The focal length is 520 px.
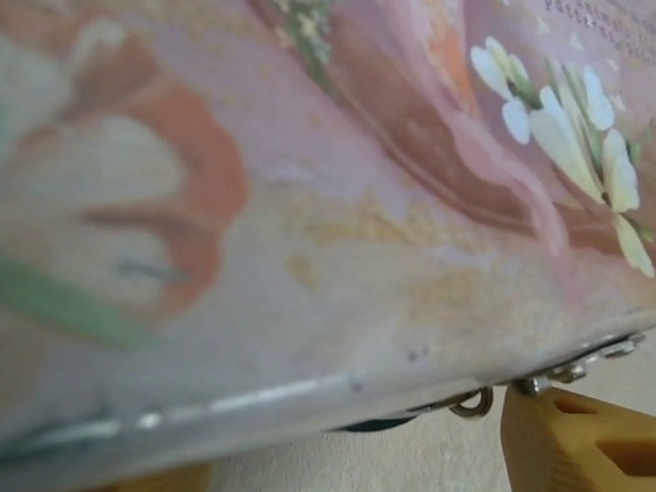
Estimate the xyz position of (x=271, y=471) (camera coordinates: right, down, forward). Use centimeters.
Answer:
(-1.3, 5.0, 11.9)

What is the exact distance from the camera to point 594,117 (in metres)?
0.07

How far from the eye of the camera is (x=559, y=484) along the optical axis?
71 millimetres

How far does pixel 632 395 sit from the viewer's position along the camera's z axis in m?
0.23

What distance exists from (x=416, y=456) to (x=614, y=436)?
0.08 meters

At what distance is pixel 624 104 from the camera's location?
0.08 meters

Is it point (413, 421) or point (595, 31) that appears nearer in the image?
point (595, 31)

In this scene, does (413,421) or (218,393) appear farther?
(413,421)

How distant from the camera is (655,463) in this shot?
7.1 centimetres

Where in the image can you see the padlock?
[379, 425]

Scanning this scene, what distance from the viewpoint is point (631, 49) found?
0.09 m

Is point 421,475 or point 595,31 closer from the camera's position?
point 595,31

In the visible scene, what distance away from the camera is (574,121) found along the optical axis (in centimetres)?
6.9

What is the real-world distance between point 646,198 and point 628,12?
44 millimetres

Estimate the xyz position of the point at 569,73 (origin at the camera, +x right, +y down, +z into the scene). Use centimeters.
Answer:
(3.5, -2.5, 7.3)

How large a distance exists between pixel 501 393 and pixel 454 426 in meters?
0.03

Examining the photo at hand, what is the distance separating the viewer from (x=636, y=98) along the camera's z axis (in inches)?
3.40

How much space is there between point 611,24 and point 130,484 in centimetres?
10.5
